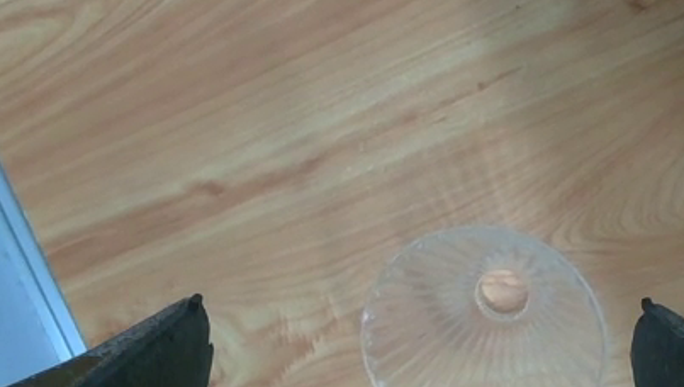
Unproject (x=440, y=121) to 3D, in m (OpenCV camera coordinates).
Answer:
(0.047, -0.034, 0.348)

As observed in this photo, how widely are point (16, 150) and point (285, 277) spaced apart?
0.168 m

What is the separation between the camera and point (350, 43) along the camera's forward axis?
1.170 ft

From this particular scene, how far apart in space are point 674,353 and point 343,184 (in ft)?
0.849

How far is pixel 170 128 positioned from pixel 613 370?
0.255 meters

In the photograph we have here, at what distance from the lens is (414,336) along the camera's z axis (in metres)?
0.364

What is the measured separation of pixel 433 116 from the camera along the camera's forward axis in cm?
34.9

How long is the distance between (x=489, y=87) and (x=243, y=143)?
5.03 inches

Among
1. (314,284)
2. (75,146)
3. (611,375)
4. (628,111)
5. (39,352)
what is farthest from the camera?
(39,352)

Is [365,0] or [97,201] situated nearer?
[365,0]

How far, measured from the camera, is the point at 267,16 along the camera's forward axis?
0.367 metres

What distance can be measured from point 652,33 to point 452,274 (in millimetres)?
144

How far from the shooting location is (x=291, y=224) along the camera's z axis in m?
0.380

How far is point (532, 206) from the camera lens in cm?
34.0

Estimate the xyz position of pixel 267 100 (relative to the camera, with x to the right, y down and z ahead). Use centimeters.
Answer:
(-3.6, -4.6, 37.4)

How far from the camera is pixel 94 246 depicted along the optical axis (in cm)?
42.0

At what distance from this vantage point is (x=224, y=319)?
40.1 cm

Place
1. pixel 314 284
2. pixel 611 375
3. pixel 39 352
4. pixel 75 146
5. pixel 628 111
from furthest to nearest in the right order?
pixel 39 352 → pixel 75 146 → pixel 314 284 → pixel 611 375 → pixel 628 111

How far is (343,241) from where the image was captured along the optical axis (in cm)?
37.3

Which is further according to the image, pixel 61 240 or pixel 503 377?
pixel 61 240

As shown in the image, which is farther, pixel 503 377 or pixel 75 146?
pixel 75 146

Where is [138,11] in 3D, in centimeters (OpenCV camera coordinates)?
(-10.1, -9.2, 38.9)

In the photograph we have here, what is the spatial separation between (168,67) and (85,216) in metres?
0.097
